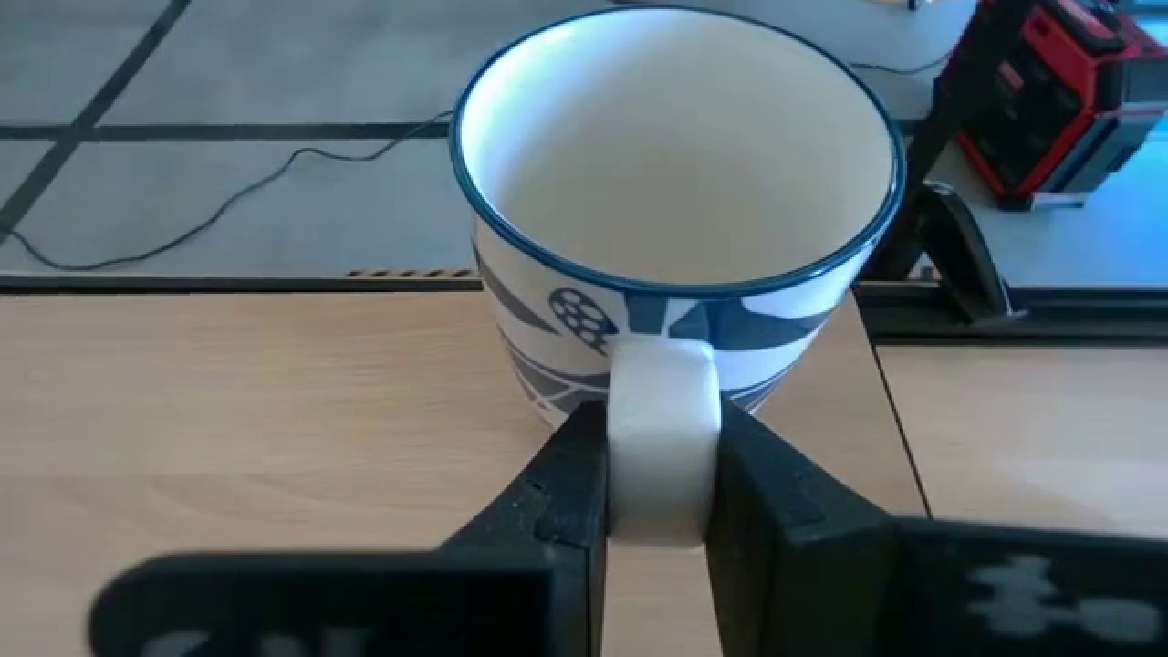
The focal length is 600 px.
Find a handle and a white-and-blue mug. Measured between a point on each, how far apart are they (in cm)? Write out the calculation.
Handle: at (663, 384), depth ≈ 9.2 cm
White-and-blue mug: at (676, 146), depth ≈ 14.4 cm
Difference across the image ≈ 5.4 cm
Depth difference = 14.4 - 9.2 = 5.2 cm
Total distance = √(difference across the image² + depth difference²) = √(5.4² + 5.2²) = 7.5 cm
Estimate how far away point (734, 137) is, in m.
0.14
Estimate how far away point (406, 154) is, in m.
1.60
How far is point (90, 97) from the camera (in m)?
1.76
